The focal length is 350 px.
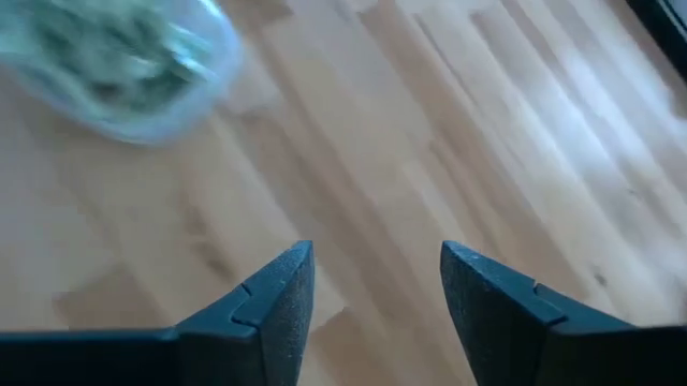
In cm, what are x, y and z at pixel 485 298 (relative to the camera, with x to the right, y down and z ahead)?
(3.1, 2.4, 7.8)

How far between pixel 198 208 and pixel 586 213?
30.0 centimetres

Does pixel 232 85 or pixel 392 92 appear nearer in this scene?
pixel 232 85

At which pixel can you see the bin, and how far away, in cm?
(118,64), 19.9 cm

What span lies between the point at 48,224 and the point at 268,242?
0.121 meters

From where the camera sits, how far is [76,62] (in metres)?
0.198

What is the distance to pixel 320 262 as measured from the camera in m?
0.227

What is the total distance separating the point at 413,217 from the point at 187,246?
0.150 meters

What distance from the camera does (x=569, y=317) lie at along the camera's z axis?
0.061m

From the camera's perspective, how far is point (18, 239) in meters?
0.189

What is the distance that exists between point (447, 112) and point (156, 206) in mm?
216

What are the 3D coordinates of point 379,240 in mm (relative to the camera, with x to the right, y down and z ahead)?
(20, 33, 240)

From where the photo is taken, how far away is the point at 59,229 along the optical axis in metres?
0.194

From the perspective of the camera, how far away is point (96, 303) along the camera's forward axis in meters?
0.191

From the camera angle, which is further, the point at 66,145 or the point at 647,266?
the point at 647,266

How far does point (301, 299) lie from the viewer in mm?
86

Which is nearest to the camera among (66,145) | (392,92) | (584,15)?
(66,145)

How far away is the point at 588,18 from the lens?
1.106 ft
